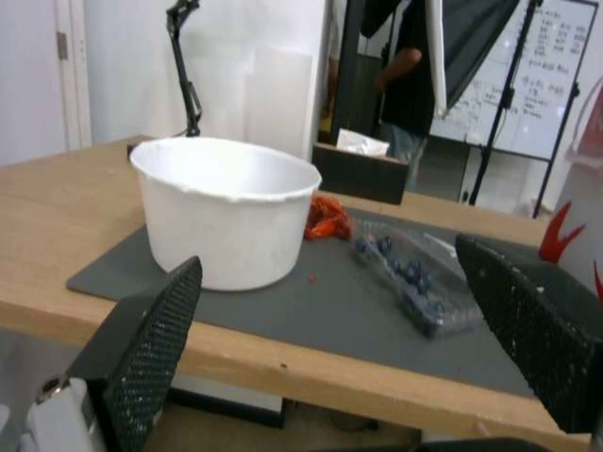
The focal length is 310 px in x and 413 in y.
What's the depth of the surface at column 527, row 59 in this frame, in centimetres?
About 210.8 centimetres
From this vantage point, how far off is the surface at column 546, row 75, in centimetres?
About 211.4 centimetres
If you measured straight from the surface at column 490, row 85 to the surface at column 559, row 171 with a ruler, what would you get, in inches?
About 34.4 inches
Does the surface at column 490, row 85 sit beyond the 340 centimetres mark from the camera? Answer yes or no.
No
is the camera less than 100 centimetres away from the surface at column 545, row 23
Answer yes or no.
No
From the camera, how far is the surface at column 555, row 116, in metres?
About 2.167 metres
